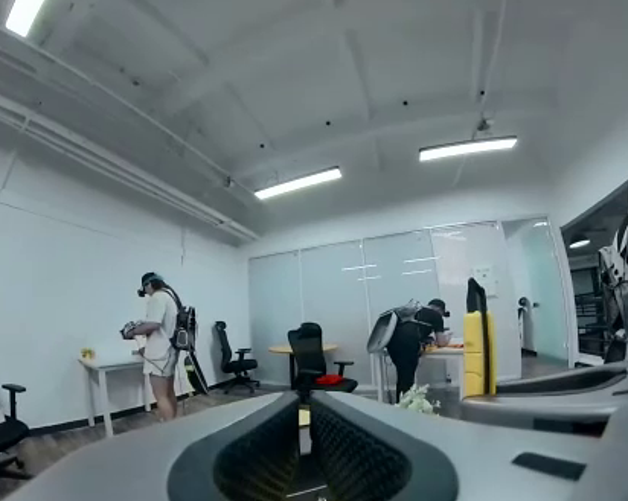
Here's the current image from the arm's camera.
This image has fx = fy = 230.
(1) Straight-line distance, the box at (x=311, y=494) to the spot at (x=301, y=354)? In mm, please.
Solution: 1977 millimetres
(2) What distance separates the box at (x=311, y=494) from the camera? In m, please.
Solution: 0.287 metres
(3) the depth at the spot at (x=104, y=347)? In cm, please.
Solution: 176.0 centimetres
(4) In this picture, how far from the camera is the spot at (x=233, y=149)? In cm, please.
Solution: 338.1 centimetres
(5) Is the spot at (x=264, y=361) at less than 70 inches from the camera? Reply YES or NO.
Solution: NO
